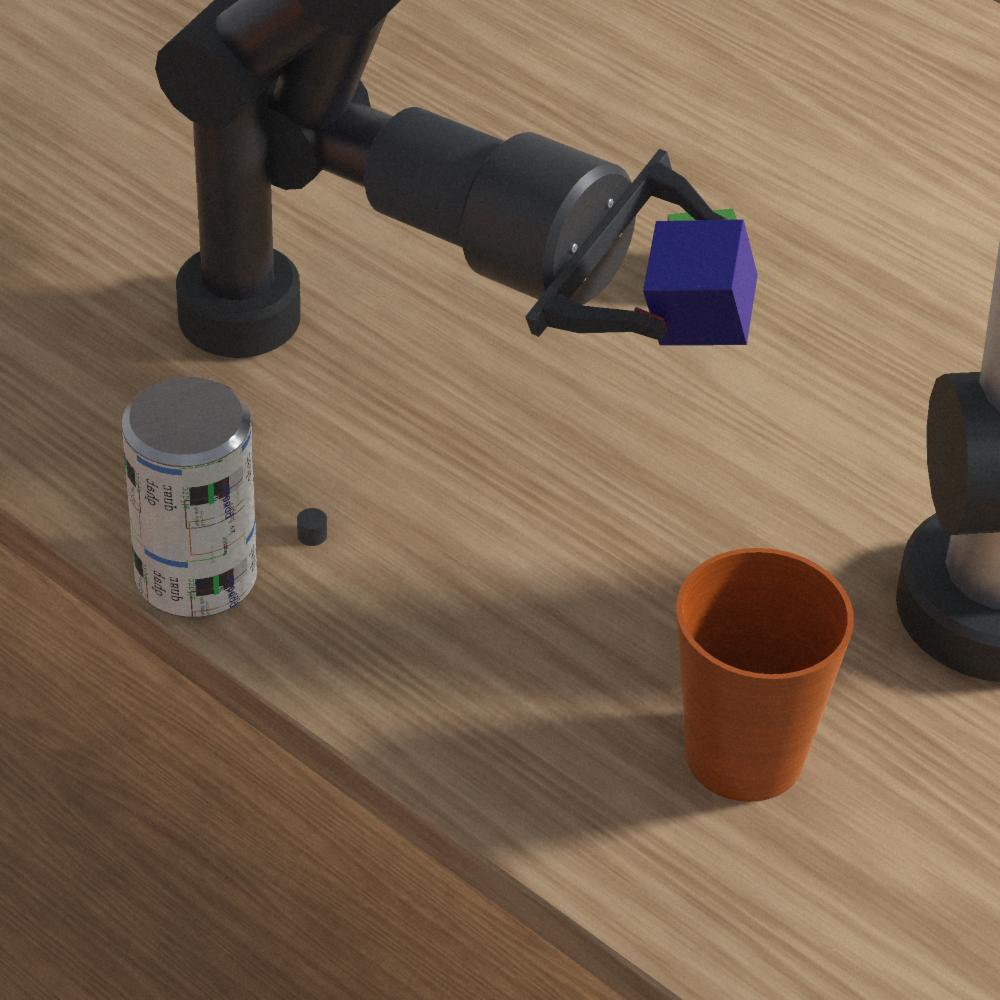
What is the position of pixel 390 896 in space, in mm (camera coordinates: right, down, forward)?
(-94, 339, 2455)

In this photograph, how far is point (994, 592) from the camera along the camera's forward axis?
4.941ft

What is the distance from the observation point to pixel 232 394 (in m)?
1.485

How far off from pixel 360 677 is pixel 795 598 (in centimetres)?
23.6

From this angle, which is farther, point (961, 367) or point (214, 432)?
point (961, 367)

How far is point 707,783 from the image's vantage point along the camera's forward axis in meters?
1.463

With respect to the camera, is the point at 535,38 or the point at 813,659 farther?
the point at 535,38

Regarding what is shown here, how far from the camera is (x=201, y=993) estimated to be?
7.805 ft

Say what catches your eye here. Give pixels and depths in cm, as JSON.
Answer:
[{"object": "can", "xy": [191, 496], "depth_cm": 146.9}, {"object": "cap", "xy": [312, 527], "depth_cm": 157.1}]

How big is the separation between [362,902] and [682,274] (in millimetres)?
1098

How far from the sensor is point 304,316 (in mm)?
1712

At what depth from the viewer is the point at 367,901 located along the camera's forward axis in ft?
8.040

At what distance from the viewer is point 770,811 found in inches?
57.41

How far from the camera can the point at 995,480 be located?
56.36 inches

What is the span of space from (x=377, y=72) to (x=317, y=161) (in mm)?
291

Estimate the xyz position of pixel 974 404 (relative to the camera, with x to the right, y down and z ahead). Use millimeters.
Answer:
(237, -48, 1437)

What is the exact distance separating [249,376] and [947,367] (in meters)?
0.412

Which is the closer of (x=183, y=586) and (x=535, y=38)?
(x=183, y=586)
